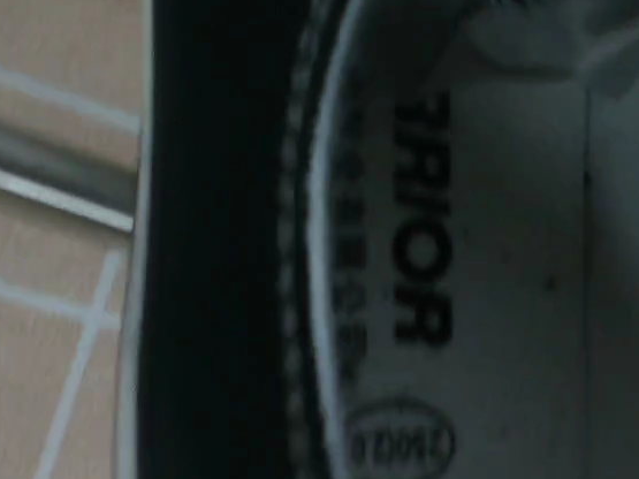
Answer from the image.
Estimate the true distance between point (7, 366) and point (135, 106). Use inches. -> 2.4 inches
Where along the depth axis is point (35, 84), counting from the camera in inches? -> 9.0 inches
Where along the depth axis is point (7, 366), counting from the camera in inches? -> 8.6 inches
